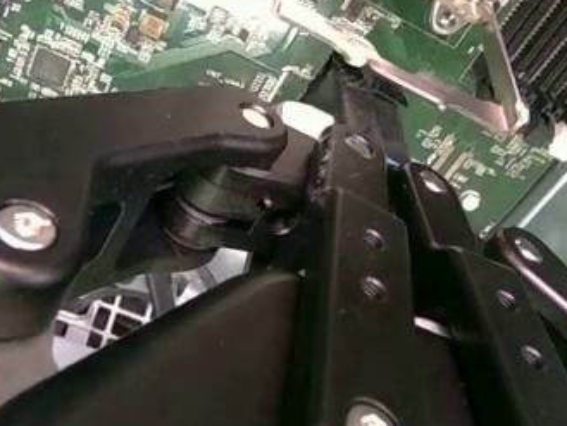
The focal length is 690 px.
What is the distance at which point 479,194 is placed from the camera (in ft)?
0.78

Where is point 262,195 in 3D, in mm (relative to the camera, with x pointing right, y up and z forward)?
(-3, 3, 111)

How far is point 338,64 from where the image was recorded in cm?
16.1

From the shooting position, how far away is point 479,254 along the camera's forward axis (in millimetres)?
112

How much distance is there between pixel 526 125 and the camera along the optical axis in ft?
0.67

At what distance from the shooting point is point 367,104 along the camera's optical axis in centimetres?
14.8

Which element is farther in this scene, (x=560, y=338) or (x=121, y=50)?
(x=121, y=50)

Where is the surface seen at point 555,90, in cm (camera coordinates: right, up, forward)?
(8.5, 3.8, 20.8)

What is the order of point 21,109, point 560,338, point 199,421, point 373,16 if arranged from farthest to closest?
1. point 373,16
2. point 560,338
3. point 21,109
4. point 199,421

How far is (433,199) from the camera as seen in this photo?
12.2 cm

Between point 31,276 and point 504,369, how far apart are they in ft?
0.17

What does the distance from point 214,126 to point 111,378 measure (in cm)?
4.8

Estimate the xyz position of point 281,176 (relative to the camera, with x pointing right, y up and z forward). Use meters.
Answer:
(0.000, 0.006, 0.112)

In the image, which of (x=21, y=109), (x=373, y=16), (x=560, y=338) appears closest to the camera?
(x=21, y=109)

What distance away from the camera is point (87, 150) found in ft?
0.28

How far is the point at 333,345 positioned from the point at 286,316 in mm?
12

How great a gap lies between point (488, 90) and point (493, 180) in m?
0.04

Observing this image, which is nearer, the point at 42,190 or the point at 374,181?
the point at 42,190

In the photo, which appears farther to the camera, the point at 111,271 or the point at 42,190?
the point at 111,271

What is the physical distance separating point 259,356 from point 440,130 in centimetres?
16.3

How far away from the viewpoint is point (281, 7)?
194 millimetres

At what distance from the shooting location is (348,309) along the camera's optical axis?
0.257 ft

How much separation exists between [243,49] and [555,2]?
0.309 feet
